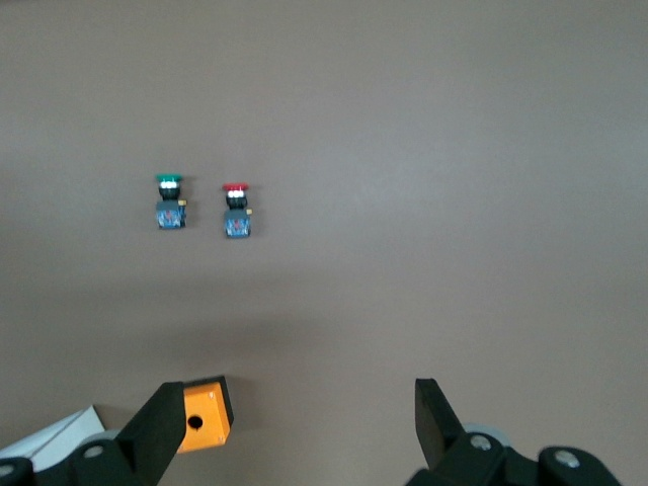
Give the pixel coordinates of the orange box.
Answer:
(204, 413)

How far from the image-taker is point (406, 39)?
1.923 ft

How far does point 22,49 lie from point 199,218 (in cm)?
35.6

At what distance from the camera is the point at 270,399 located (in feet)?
2.034

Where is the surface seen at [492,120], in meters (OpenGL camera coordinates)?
(0.255, 0.190, -0.598)

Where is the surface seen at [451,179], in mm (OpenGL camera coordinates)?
(192, 100, -603)

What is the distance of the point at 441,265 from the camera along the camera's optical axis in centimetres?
61.2

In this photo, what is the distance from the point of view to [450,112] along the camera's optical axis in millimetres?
596

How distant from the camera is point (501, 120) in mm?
598

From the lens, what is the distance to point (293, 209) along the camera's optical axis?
1.971ft

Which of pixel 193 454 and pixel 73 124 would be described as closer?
pixel 73 124

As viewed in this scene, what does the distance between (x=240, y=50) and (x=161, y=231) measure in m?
0.298

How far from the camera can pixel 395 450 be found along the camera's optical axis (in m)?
0.631

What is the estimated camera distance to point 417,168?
0.601m

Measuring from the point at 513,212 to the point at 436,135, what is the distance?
0.170 meters

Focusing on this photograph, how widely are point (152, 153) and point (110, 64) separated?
5.66 inches

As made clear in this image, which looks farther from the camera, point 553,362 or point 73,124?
point 553,362
